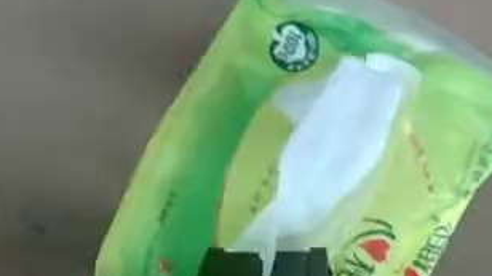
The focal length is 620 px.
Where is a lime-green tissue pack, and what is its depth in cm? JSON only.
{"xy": [337, 125], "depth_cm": 16.4}
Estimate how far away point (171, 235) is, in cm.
19.0
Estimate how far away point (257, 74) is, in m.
0.184
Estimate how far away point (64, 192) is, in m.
0.239
